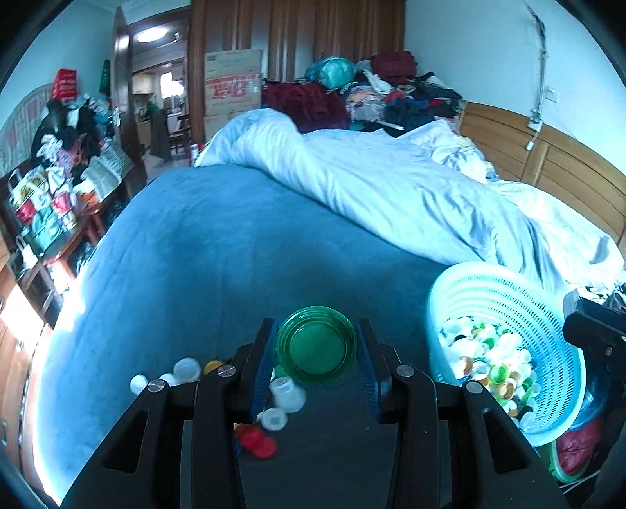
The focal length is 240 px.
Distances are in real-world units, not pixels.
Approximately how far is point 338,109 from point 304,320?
1715 millimetres

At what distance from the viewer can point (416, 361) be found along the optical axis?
1.114 feet

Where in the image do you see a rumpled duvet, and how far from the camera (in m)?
[391,196], 0.678 m

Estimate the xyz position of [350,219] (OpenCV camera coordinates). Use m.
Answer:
(0.105, -0.132, 0.675)

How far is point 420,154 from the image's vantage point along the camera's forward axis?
3.454 ft

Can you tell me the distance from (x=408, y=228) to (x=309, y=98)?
1293mm

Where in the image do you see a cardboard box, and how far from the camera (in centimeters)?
[233, 84], 120.6 centimeters

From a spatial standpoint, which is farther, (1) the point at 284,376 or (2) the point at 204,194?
(2) the point at 204,194

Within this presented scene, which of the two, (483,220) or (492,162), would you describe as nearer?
(483,220)

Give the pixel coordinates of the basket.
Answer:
[548, 290]

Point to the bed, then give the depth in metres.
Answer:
(235, 251), 0.542 metres

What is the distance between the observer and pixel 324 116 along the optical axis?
54.16 inches

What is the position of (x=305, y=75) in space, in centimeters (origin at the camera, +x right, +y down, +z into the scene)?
(-6.7, -154.0, 150.5)

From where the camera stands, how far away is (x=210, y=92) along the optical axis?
3.903ft

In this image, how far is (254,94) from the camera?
128.8 centimetres

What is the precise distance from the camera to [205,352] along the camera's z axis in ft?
1.081

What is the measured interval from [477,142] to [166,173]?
6.062ft

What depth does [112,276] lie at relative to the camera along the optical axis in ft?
1.415

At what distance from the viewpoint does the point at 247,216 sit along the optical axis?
2.213 feet

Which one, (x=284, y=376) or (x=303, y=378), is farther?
(x=284, y=376)

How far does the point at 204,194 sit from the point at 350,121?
1286 mm
